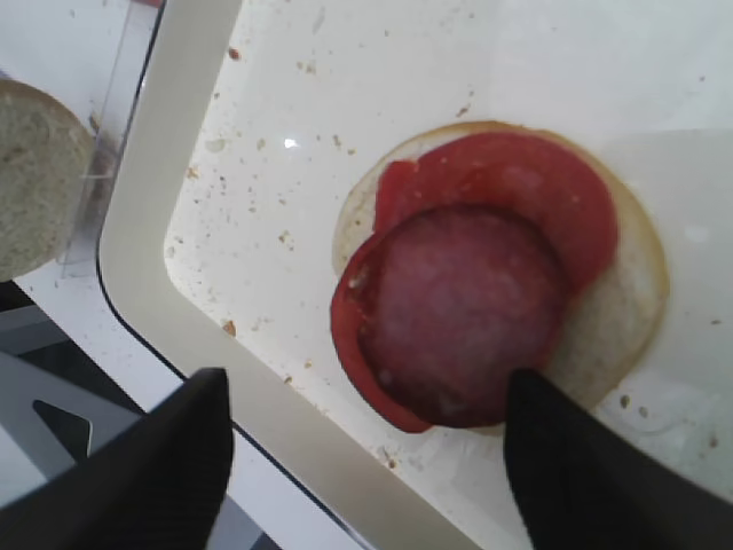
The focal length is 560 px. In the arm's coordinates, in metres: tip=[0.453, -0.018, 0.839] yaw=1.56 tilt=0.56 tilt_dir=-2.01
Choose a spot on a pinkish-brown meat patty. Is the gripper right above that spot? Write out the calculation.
Pinkish-brown meat patty: at (464, 309)
Going straight down, the gripper lands at: (424, 370)
Error right in the picture ≈ 0.010 m
Error up in the picture ≈ 0.017 m
Picture right, in the arm's axes = (cos(yaw), sin(yaw)) = (cos(1.56), sin(1.56)) = (0.011, 1.000)
Picture up, in the arm's axes = (-sin(yaw), cos(yaw)) = (-1.000, 0.011)
Move = error right × picture right + error up × picture up = 0.010 × (0.011, 1.000) + 0.017 × (-1.000, 0.011) = (-0.017, 0.010) m
Goal = tip + move = (0.453, -0.018) + (-0.017, 0.010) = (0.436, -0.008) m
Distance to move = √((-0.017)² + 0.010²) = 0.01972 m
Lined up (within 0.02 m)? 0.01972 < 0.02, so yes
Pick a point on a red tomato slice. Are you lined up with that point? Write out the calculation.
Red tomato slice: at (538, 182)
Going straight down, the gripper lands at: (424, 370)
Error right in the picture ≈ 0.023 m
Error up in the picture ≈ 0.048 m
Picture right, in the arm's axes = (cos(yaw), sin(yaw)) = (cos(1.56), sin(1.56)) = (0.011, 1.000)
Picture up, in the arm's axes = (-sin(yaw), cos(yaw)) = (-1.000, 0.011)
Move = error right × picture right + error up × picture up = 0.023 × (0.011, 1.000) + 0.048 × (-1.000, 0.011) = (-0.048, 0.024) m
Goal = tip + move = (0.453, -0.018) + (-0.048, 0.024) = (0.405, 0.006) m
Distance to move = √((-0.048)² + 0.024²) = 0.054 m
Lined up (within 0.02 m)? 0.054 ≥ 0.02, so no
